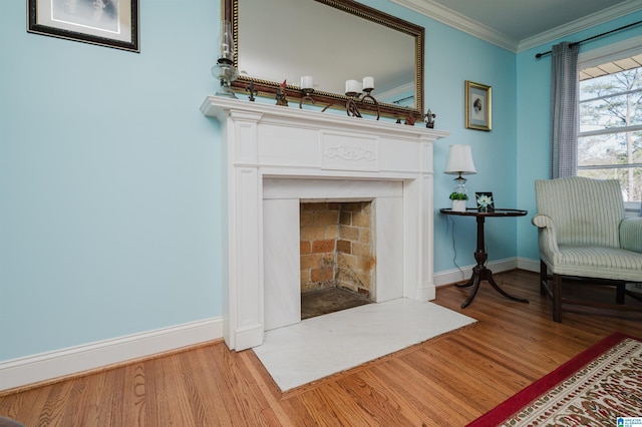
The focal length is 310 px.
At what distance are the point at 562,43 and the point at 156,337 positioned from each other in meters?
4.27

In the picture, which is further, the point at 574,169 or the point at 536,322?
the point at 574,169

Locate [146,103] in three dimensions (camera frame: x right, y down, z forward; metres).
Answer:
(-0.94, -0.60, 1.66)

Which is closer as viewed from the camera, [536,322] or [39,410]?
[39,410]

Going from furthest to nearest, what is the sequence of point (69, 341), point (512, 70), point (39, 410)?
point (512, 70), point (69, 341), point (39, 410)

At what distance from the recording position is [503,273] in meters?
3.37

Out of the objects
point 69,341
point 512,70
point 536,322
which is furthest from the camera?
point 512,70

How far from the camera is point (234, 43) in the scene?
6.11 feet

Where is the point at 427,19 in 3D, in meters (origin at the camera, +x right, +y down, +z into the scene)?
(0.96, -1.74, 2.74)

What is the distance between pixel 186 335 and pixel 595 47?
4304mm

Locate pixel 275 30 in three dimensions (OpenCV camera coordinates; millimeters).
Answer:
(-297, -1191, 1990)

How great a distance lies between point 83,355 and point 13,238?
0.65 metres

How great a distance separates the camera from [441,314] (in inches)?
86.2

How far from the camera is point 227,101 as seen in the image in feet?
5.31

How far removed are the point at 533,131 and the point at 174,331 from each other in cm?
391

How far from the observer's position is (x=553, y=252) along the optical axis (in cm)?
209

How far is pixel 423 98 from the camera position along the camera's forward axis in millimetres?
2713

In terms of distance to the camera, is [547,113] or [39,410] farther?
[547,113]

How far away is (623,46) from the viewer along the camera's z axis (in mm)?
2785

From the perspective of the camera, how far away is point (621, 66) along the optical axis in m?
2.88

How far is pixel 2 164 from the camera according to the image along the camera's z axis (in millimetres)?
1380

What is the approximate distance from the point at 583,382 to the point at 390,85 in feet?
7.26

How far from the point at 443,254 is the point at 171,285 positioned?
2.35 metres
